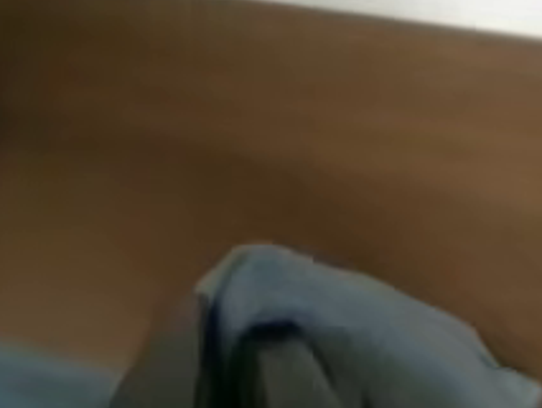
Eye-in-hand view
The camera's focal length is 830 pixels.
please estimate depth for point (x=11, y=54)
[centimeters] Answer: Approximately 79.1 centimeters.
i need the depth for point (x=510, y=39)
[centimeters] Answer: I'd say 67.2 centimeters.
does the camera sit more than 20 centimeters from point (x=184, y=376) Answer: no
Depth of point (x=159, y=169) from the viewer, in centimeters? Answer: I'd estimate 69.8 centimeters.
